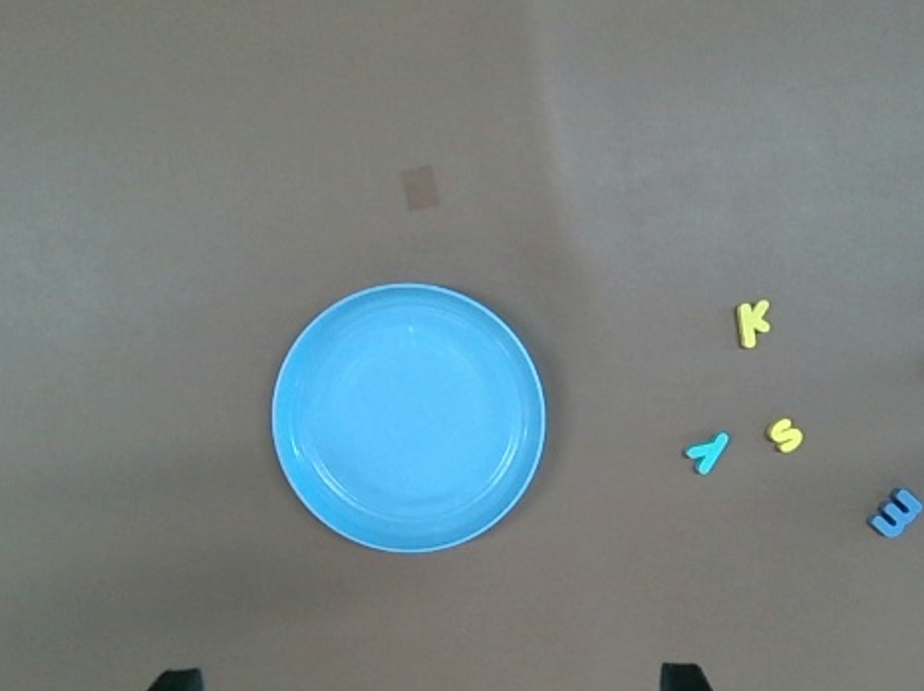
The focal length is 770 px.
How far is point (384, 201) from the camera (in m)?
0.56
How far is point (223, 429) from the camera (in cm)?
58.2
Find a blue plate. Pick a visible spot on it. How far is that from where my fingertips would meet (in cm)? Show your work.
Where the fingertips would meet: at (436, 680), depth ~ 16.4 cm
Blue plate: at (410, 400), depth ~ 57.7 cm
Ahead = object depth - fingertip depth = 57.7 - 16.4 = 41.3 cm
Right of the fingertips ~ -4.6 cm
Down from the fingertips ~ -5.5 cm
Straight-line distance = sqrt(ahead**2 + right**2 + down**2) = sqrt(41.3**2 + (-4.6)**2 + (-5.5)**2) = 41.9 cm
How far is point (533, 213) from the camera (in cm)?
56.6
